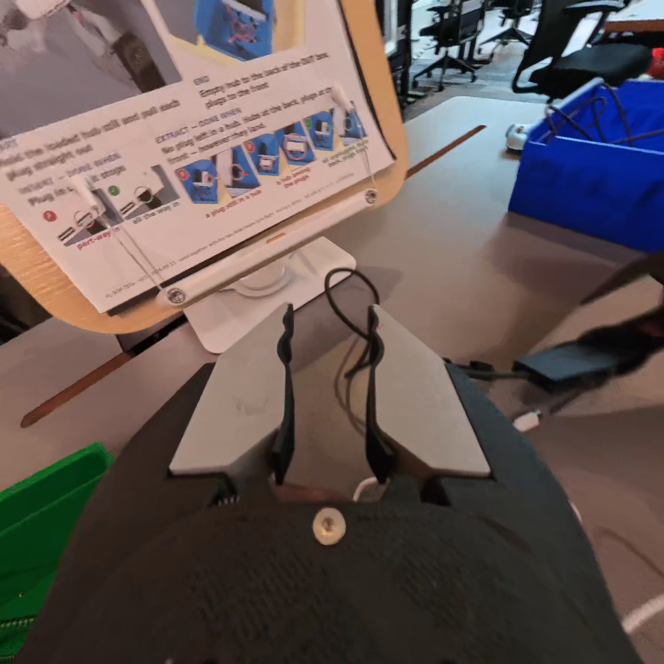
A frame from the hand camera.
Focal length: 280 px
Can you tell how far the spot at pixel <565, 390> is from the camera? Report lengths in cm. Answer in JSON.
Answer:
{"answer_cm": 17}
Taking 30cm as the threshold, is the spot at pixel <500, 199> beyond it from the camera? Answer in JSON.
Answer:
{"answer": true}
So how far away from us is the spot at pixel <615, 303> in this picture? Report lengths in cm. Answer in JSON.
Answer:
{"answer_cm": 20}
